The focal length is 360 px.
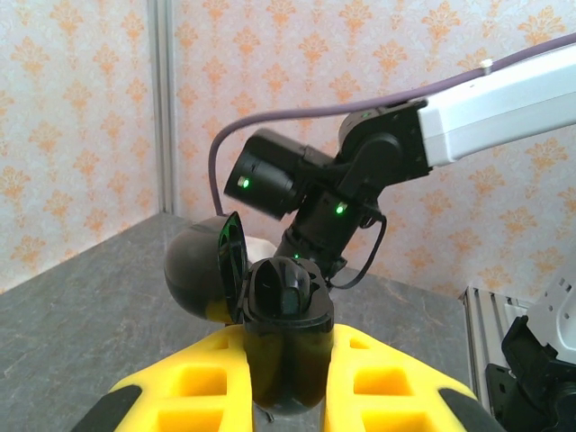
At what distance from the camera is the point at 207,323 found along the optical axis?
0.55m

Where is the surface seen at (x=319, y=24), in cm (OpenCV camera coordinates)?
(6.5, -35.1, 64.4)

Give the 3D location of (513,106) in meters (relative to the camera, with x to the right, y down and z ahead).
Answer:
(0.169, -0.081, 0.258)

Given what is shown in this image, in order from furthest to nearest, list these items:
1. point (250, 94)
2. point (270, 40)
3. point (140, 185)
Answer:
point (140, 185) > point (250, 94) > point (270, 40)

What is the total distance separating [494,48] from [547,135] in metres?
0.17

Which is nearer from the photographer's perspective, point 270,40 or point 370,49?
point 370,49

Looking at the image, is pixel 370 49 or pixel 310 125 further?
pixel 310 125

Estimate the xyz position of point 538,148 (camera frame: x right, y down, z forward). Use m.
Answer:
(0.423, -0.113, 0.582)

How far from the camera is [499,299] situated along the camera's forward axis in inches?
26.64

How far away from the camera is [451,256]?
0.70 m

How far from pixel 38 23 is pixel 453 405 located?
71.7 cm

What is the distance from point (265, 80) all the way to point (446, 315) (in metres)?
0.56

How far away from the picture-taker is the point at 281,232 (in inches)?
32.74

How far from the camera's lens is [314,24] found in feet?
2.12

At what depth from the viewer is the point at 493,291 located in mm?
692

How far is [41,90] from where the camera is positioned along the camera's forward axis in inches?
22.53

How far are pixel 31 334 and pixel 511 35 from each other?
2.762ft

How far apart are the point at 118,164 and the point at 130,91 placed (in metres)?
0.16

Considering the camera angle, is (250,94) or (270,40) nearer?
(270,40)

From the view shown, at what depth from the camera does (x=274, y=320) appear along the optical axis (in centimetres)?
7.2

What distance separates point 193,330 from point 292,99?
47.2cm

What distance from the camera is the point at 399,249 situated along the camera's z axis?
0.74 m

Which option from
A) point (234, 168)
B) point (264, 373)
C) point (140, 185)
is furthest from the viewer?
point (140, 185)
